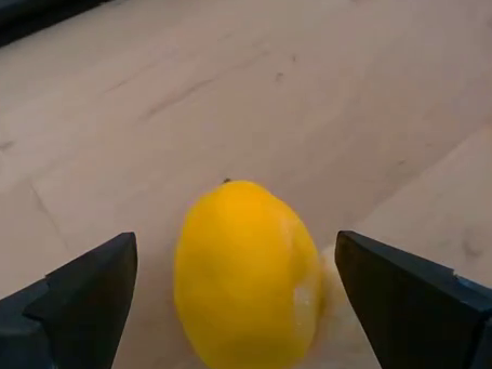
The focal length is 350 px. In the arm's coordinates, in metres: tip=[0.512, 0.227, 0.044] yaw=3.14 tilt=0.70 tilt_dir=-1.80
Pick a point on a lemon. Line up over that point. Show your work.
Lemon: pixel (249, 277)
Spot straight below the gripper: (235, 253)
Error right in the image ≈ 0.002 m
Error up in the image ≈ -0.008 m
Image right, in the arm's axes = (cos(yaw), sin(yaw)) = (cos(3.14), sin(3.14)) = (-1.000, 0.002)
Image up, in the arm's axes = (-sin(yaw), cos(yaw)) = (-0.002, -1.000)
Move = error right * image right + error up * image up = 0.002 * (-1.000, 0.002) + (-0.008) * (-0.002, -1.000) = (-0.002, 0.008) m
Goal = tip + move = (0.512, 0.227) + (-0.002, 0.008) = (0.510, 0.235) m
Length of the move = sqrt((-0.002)^2 + 0.008^2) = 0.008 m
Already lined up (within 0.02 m)? 0.008 < 0.02, so yes
